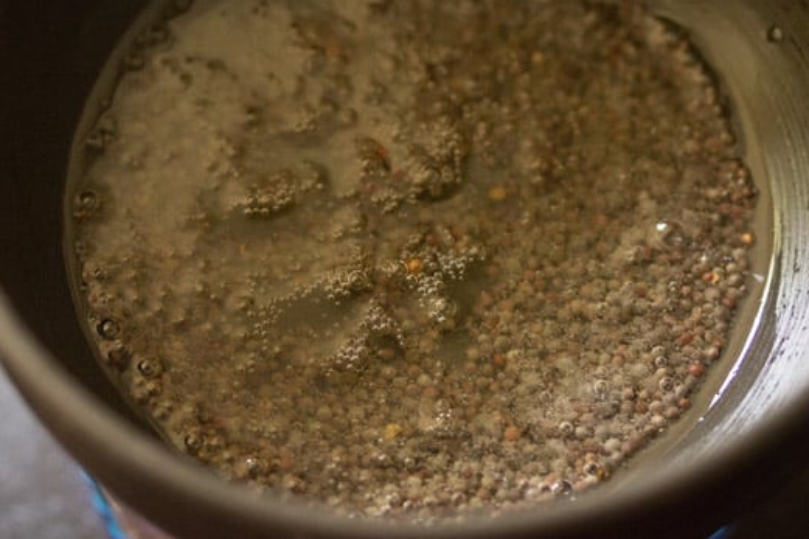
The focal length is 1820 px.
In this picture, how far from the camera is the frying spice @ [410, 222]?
Approximately 8.5 inches.
